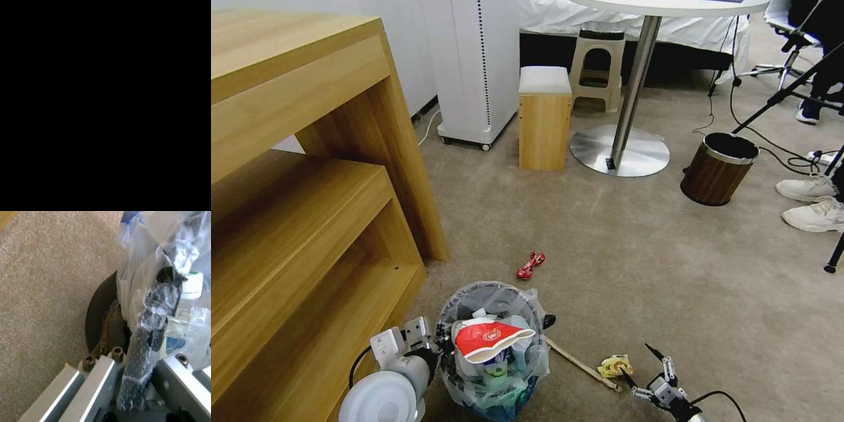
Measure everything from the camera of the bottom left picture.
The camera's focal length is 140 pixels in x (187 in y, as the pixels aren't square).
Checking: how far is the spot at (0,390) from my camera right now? 26.9cm
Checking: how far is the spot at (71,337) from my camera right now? 32.7cm
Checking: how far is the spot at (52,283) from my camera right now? 33.3cm
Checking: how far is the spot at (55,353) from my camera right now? 31.0cm
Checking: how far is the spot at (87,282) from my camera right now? 36.2cm
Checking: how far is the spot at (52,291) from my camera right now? 33.0cm
